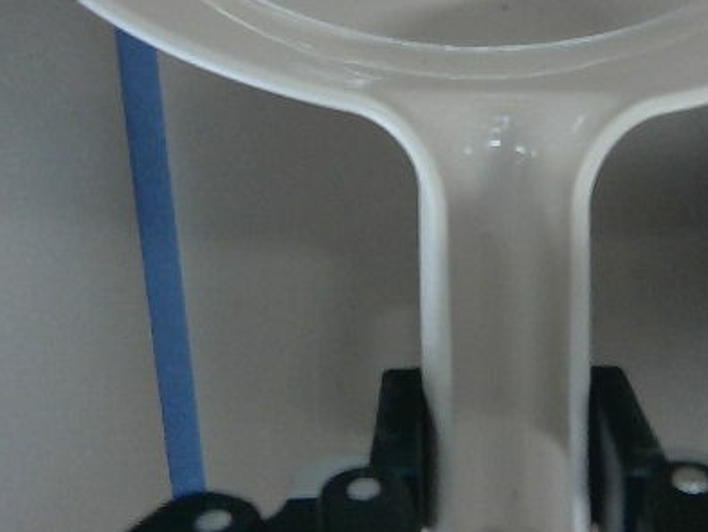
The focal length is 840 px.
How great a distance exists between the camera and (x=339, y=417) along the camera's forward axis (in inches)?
9.82

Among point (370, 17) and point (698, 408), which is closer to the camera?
point (370, 17)

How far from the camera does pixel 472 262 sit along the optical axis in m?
0.15

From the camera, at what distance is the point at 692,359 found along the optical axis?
237 millimetres

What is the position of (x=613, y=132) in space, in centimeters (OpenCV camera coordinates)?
(4.7, -2.4, 15.0)

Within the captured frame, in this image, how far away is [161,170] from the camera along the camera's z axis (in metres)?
0.23

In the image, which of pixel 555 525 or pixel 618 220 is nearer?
pixel 555 525

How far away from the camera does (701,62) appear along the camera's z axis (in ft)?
0.55

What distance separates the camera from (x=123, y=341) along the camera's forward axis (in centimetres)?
24.7

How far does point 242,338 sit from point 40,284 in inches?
2.23

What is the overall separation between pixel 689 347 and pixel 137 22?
6.76 inches

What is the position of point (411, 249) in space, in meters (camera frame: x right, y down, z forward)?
(0.016, -0.004, 0.232)

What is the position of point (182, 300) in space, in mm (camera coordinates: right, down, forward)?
(-47, 9, 242)

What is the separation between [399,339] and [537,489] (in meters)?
0.09

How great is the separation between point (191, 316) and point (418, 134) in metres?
0.11

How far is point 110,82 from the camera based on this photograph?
225 mm

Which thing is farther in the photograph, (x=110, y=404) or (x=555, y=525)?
(x=110, y=404)

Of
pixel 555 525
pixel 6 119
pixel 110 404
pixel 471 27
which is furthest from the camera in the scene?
pixel 110 404

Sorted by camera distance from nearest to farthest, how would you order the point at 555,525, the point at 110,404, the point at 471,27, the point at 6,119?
the point at 555,525 < the point at 471,27 < the point at 6,119 < the point at 110,404

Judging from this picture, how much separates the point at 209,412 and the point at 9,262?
0.07 m

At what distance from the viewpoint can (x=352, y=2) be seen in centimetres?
21.0

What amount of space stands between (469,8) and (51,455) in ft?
0.57

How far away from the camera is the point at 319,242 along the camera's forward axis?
234mm
